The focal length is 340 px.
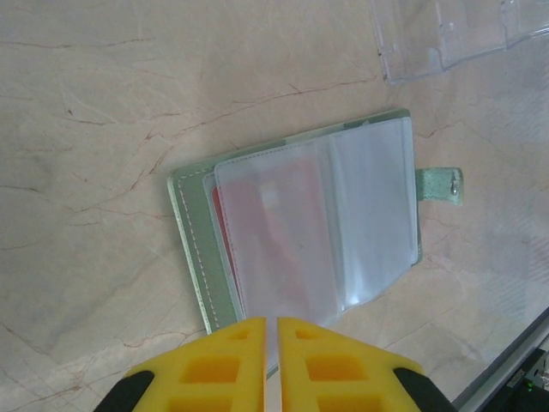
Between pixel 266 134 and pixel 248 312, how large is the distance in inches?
3.07

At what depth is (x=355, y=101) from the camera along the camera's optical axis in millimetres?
186

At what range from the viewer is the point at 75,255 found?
11.0cm

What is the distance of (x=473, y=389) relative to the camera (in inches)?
13.15

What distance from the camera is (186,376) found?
0.217 ft

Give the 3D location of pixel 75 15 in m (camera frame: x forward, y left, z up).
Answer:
(0.103, 0.060, 0.060)

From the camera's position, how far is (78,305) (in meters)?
0.112

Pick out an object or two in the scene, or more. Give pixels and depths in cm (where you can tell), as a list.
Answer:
- red card [262,232]: 14.3 cm
- clear tray [446,34]
- grey-green card holder [309,232]: 16.0 cm

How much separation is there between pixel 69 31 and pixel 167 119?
0.128ft

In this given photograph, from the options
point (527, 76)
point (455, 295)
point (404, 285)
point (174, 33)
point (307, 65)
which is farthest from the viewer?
point (527, 76)

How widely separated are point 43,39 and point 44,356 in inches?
3.87

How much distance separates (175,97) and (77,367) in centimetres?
10.1

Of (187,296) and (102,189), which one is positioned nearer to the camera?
(102,189)

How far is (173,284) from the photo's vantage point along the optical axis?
0.131 m

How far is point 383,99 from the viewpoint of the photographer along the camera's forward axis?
20.1 cm

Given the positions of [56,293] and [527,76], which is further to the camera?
[527,76]

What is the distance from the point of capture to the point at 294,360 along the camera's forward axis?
0.066 meters

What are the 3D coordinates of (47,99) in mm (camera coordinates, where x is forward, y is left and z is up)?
(101, 67, 33)
